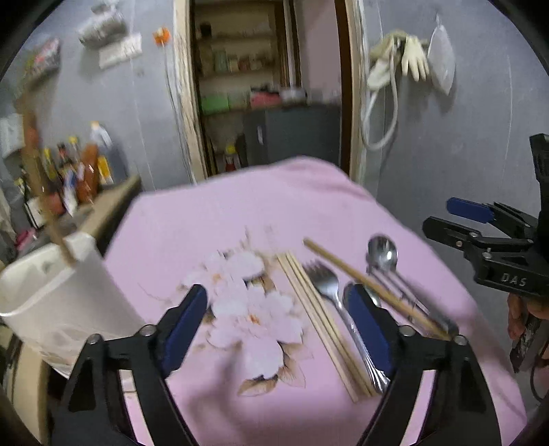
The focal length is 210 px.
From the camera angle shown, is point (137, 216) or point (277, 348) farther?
point (137, 216)

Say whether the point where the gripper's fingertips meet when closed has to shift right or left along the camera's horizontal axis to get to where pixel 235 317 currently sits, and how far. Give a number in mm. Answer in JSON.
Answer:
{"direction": "left", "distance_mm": 39}

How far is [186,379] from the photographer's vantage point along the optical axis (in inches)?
5.29

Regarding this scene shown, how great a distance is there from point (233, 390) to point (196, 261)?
168mm

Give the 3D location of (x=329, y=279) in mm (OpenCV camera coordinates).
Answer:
(56, 50, 213)

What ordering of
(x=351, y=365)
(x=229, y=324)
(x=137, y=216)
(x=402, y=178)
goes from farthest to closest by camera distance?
(x=402, y=178), (x=137, y=216), (x=229, y=324), (x=351, y=365)

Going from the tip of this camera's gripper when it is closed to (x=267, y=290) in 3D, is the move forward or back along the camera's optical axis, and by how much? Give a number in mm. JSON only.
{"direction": "forward", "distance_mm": 87}

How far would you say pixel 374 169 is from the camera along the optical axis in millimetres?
928

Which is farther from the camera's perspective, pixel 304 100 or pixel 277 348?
pixel 304 100

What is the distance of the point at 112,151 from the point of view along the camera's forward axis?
19.93 inches

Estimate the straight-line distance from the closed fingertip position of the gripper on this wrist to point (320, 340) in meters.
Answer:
0.080

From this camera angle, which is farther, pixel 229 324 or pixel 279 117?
pixel 279 117

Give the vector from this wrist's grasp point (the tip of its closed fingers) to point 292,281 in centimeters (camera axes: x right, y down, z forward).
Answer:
(1.8, 2.0, 9.6)

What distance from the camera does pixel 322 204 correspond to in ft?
1.148

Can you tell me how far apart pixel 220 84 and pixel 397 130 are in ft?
5.311

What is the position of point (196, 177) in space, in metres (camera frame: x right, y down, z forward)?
(-0.302, -0.205, 0.738)

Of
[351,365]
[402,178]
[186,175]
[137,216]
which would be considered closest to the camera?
[351,365]

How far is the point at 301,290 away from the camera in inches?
8.46

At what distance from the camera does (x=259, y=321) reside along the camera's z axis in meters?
0.184

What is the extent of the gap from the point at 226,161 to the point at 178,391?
1.784 meters

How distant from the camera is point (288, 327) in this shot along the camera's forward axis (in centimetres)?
17.8

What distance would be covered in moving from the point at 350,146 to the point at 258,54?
1.489 metres

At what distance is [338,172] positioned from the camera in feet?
1.396

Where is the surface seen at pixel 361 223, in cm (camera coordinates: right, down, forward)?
(12.8, -1.2, 29.6)

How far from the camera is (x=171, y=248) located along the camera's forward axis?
0.918ft

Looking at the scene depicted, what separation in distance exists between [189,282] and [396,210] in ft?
3.149

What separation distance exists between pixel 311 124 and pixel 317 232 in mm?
1033
